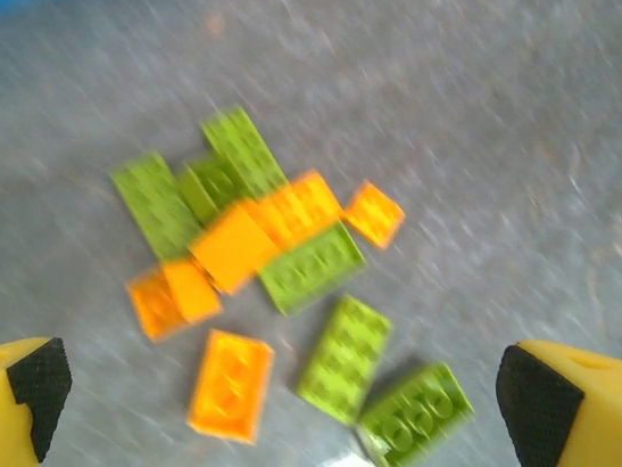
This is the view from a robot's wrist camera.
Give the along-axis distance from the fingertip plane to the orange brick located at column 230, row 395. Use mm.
94
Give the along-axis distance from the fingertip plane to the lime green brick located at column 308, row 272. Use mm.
158
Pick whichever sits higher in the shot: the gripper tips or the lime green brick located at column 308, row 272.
the lime green brick located at column 308, row 272
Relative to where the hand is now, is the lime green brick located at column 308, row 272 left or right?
right
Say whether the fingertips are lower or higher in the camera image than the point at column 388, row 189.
lower
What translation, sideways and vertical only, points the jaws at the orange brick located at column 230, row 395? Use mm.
28 left / 123 down
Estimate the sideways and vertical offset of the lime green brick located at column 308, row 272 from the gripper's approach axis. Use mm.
15 right / 91 down
